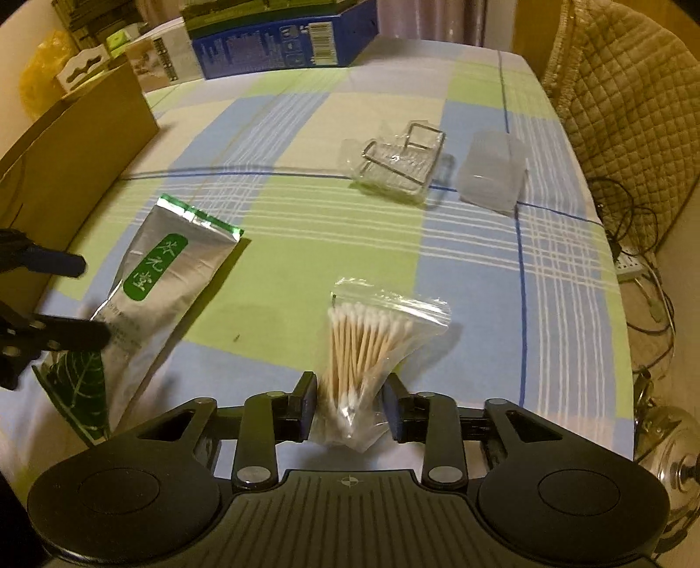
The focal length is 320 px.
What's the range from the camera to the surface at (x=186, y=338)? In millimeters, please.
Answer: Looking through the camera, the surface at (x=186, y=338) is about 210 mm away.
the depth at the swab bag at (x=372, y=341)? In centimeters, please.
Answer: From where the picture was taken, the swab bag at (x=372, y=341) is about 14.2 cm away.
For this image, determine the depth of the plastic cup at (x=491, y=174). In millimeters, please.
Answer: Measured from the camera, the plastic cup at (x=491, y=174) is 250 mm away.
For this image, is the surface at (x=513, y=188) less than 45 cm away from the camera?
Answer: yep
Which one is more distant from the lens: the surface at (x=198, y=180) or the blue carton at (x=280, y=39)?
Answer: When the surface at (x=198, y=180) and the blue carton at (x=280, y=39) are compared by camera distance, the farther is the blue carton at (x=280, y=39).
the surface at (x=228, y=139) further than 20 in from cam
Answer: nope
